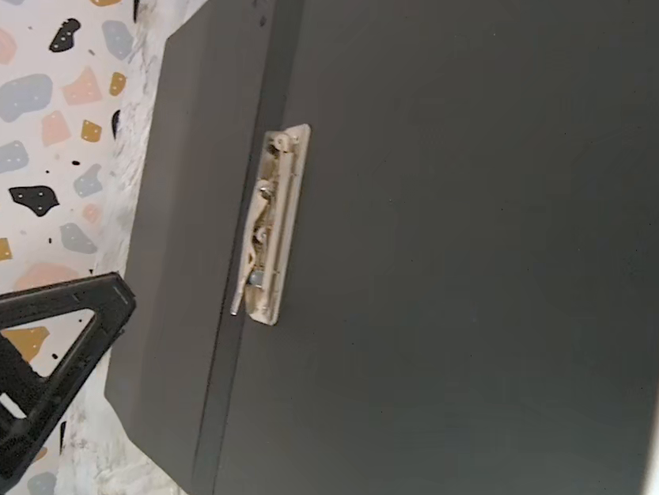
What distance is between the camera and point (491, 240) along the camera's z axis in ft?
0.57

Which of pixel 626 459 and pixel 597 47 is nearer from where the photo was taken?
pixel 626 459

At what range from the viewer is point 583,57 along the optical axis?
0.16 meters

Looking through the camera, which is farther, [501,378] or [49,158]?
[49,158]

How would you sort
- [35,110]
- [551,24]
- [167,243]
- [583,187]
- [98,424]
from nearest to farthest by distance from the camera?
1. [583,187]
2. [551,24]
3. [167,243]
4. [98,424]
5. [35,110]

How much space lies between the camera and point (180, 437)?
35.0cm

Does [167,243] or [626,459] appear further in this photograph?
[167,243]

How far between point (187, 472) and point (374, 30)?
259 mm

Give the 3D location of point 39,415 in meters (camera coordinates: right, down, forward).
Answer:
(-0.111, 0.064, 0.231)

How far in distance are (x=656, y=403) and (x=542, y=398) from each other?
0.03 metres

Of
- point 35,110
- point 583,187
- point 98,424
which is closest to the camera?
point 583,187

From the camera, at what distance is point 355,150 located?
0.830ft

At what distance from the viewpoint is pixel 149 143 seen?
527mm

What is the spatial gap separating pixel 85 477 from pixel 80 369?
35.0 centimetres

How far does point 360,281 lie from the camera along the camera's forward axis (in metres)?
0.23

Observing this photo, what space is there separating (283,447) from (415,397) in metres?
0.09

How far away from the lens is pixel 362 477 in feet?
0.67

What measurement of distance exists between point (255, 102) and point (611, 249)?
25.4cm

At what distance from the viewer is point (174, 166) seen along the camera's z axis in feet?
1.50

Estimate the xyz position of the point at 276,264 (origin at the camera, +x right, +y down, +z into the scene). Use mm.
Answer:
(-25, 10, 290)

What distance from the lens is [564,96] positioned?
0.16 metres

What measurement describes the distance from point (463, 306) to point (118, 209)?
0.48m

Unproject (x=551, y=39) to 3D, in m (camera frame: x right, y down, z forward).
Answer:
(0.073, -0.063, 0.170)
